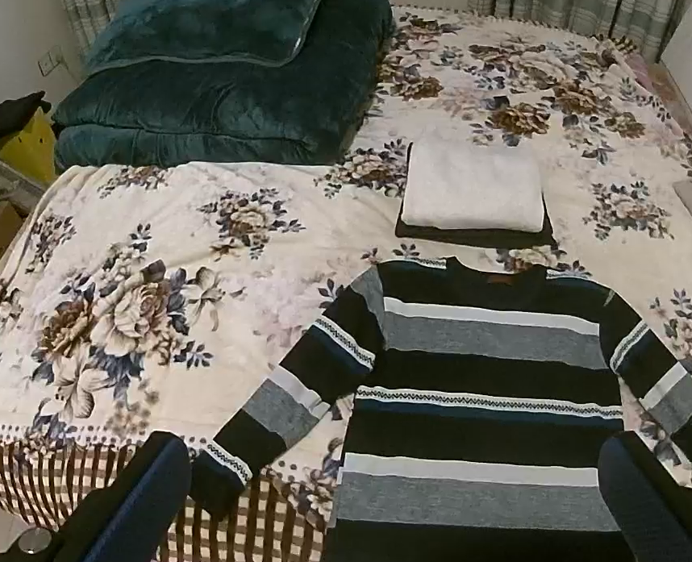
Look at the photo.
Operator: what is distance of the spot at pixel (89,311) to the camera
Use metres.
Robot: Around 0.873 m.
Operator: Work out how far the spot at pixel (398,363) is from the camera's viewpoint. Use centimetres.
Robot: Approximately 76.4 cm.
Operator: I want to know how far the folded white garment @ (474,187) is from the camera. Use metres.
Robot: That's 0.903 m.
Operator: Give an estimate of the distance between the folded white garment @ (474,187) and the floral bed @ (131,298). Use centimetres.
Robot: About 68.3 cm.
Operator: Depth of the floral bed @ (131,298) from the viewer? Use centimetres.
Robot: Maybe 87.7 cm.
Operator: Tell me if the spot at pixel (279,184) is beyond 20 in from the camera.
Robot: Yep
